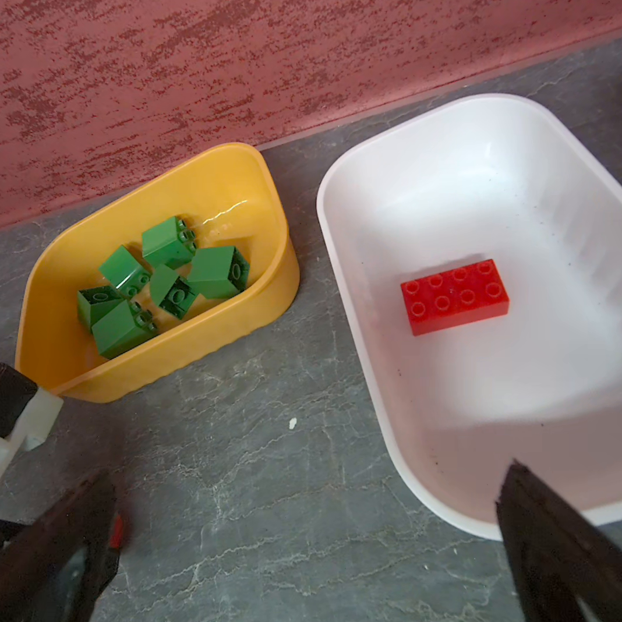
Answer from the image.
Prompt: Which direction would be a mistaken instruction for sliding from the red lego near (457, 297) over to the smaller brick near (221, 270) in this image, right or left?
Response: right

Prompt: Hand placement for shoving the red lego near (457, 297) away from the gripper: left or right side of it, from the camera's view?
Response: left

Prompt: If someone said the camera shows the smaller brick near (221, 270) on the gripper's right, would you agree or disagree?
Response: disagree

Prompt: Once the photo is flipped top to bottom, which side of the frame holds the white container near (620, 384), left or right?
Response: right

